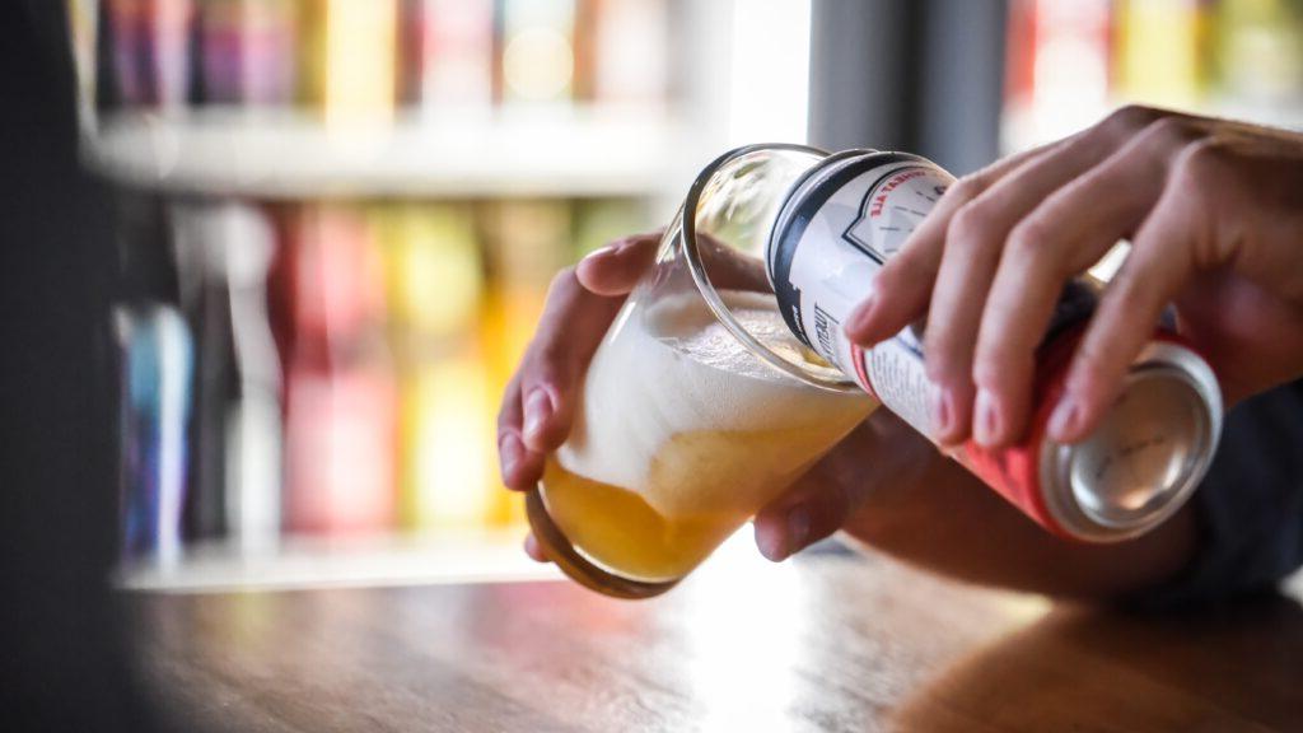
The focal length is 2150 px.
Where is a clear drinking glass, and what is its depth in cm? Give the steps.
Location: (691, 396)
Edge pixels: (612, 594), (793, 145)
Size in pixels = √((793 - 612)² + (594 - 145)²) = 484 px
Real size ≈ 13.2 cm
Distance from the camera = focal length × real size / size in pixels = 2150 × 13.2 / 484 = 58.6 cm
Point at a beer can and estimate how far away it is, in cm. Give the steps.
Location: (1024, 471)
Edge pixels: (781, 205), (1185, 499)
Size in pixels = √((1185 - 781)² + (499 - 205)²) = 500 px
Real size ≈ 11.2 cm
Distance from the camera = focal length × real size / size in pixels = 2150 × 11.2 / 500 = 48.2 cm
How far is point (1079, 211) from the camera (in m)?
0.48
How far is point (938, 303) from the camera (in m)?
0.49
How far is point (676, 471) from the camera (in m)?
0.58
